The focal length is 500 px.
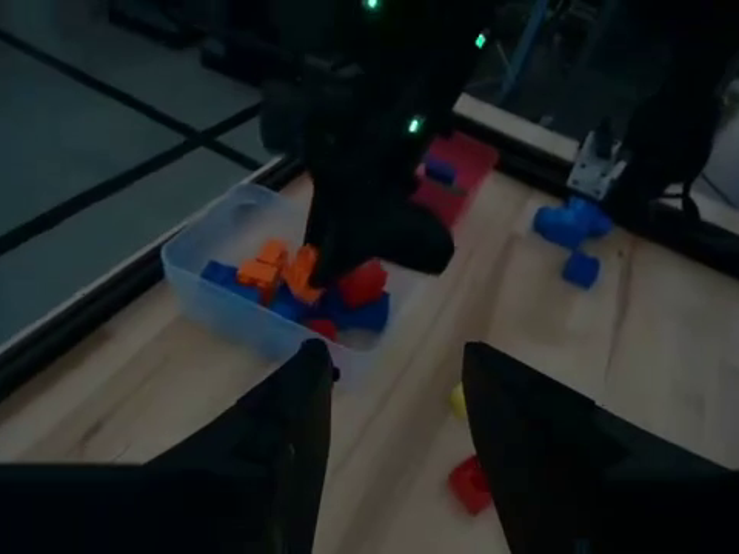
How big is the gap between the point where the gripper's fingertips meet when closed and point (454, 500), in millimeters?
288

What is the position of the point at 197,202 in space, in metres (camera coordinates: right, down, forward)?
(-0.623, -0.271, 1.794)

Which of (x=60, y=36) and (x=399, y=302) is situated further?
(x=60, y=36)

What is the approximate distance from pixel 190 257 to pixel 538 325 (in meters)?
0.336

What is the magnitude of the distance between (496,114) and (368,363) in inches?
21.99

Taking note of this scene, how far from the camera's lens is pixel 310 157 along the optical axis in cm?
29.4

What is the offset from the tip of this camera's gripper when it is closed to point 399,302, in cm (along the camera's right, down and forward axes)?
(2.1, 0.4, 37.1)

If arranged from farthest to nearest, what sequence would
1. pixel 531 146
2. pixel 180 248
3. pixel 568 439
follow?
pixel 531 146 > pixel 180 248 > pixel 568 439

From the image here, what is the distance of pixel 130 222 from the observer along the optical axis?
5.436 feet

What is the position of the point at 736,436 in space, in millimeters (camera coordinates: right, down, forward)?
(330, 144, 450)

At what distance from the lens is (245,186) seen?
1.475 ft

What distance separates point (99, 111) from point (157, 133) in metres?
0.280

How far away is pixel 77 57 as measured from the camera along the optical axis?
234.2 centimetres

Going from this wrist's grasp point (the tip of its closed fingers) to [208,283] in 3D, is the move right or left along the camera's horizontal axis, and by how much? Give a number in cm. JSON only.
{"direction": "left", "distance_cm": 12.8}

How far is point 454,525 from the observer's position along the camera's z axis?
1.126 feet

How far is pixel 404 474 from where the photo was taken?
362mm

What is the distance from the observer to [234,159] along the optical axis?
2025 mm

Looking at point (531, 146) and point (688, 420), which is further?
point (531, 146)

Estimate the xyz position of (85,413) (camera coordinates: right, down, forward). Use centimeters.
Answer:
(-20.0, 9.6, 34.3)

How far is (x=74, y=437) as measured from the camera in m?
0.330

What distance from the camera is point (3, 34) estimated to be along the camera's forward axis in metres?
2.351

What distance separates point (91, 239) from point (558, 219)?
148.1 cm

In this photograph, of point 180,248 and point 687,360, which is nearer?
point 180,248

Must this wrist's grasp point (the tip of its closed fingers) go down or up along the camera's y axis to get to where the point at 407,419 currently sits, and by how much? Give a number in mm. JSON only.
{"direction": "down", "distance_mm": 93}

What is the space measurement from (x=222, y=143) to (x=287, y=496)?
2.196 meters

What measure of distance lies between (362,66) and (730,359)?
1.612ft

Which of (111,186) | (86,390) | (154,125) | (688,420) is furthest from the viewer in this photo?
(154,125)
